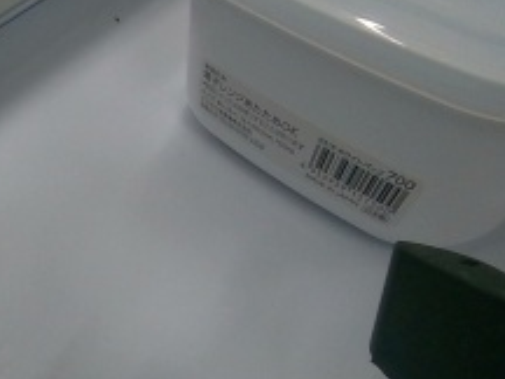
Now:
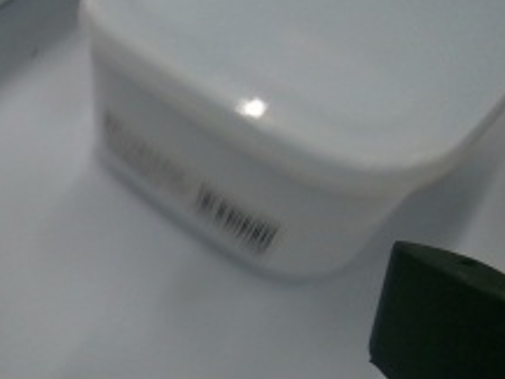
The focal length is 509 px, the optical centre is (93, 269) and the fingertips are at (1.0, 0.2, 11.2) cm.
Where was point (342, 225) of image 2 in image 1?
[499, 179]
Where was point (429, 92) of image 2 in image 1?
out of view
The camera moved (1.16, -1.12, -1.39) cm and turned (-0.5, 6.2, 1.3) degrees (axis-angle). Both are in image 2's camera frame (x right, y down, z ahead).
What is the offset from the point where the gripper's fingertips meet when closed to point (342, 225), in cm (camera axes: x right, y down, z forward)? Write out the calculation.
Same point in image 1: (499, 179)
Lens distortion: small
Without the rotation = (499, 179) rotated by (0.5, -6.2, -1.3) degrees = (414, 173)
Disparity in x = 414 - 342 = 72 px
Pixels from centre = 414 - 93 = 321 px
Depth = (focal length * move right - pixels from centre * move ahead) / disparity = (509 * 1.16 - 321 * (-1.39)) / 72 = (590.44 - (-446.19)) / 72 = 1036.63 / 72 = 14.4 cm
Right of the camera = (x - centre x) * depth / focal length = (342 - 93) * 14.4 / 509 = 7.0 cm
Down from the camera = (y - centre y) * depth / focal length = (225 - 269) * 14.4 / 509 = -1.2 cm
Offset = (right, down, depth) - fingertips = (7.0, -1.2, 14.4) - (1.0, 0.2, 11.2) = (6.0, -1.4, 3.2) cm
Between the fingers? no
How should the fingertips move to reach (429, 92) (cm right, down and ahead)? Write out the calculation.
Same point in image 1: out of view, so can't triangulate
Depth: about 12.3 cm
Right of the camera = (x - centre x) * depth / focal length = (429 - 93) * 12.3 / 509 = 8.1 cm
Down from the camera = (y - centre y) * depth / focal length = (92 - 269) * 12.3 / 509 = -4.3 cm
Offset = (right, down, depth) - fingertips = (8.1, -4.3, 12.3) - (1.0, 0.2, 11.2) = (7.1, -4.5, 1.1) cm
Between the fingers? no
